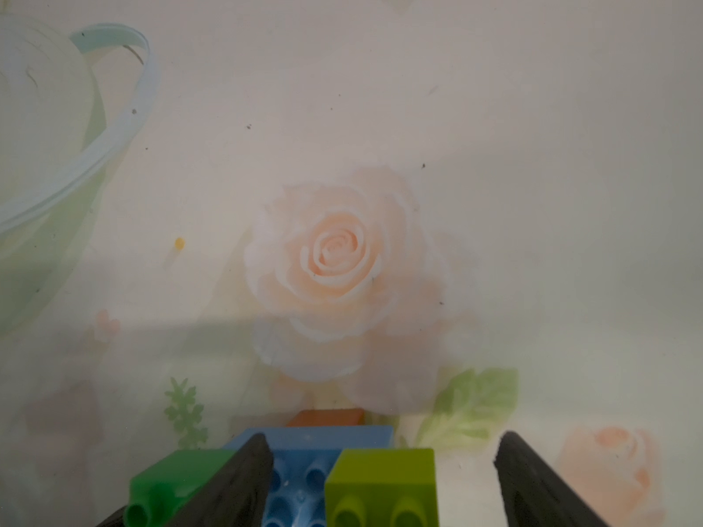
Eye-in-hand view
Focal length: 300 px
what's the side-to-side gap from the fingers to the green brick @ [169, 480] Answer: Roughly 6.7 cm left for the green brick @ [169, 480].
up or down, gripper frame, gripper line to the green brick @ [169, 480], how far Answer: A correction of 0.7 cm down.
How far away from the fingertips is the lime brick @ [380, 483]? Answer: 1.7 cm.
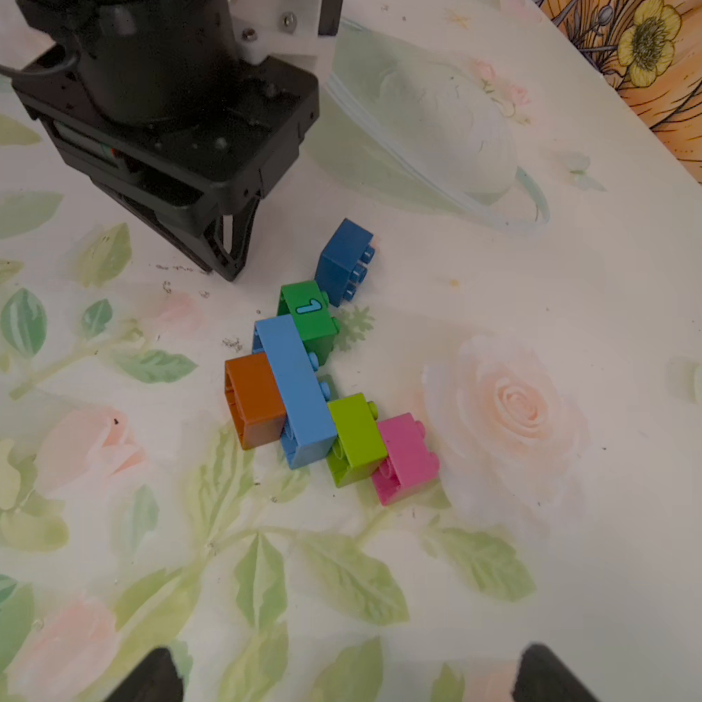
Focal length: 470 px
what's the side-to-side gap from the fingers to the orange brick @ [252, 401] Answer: Roughly 4.4 cm left for the orange brick @ [252, 401].
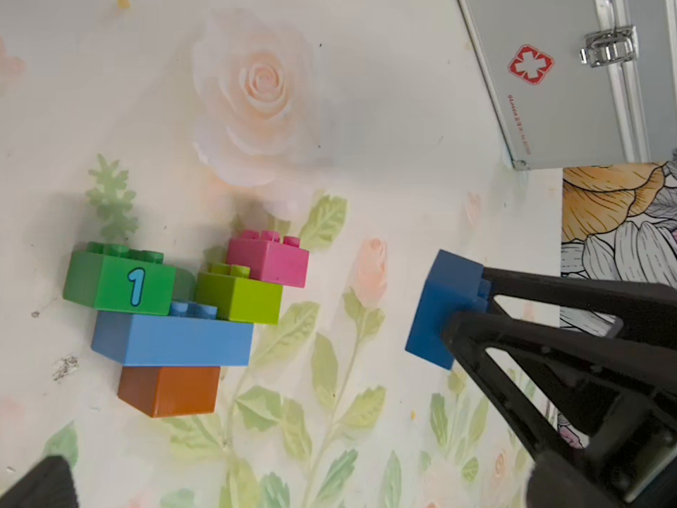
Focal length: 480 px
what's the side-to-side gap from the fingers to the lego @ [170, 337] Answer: Roughly 5.7 cm left for the lego @ [170, 337].
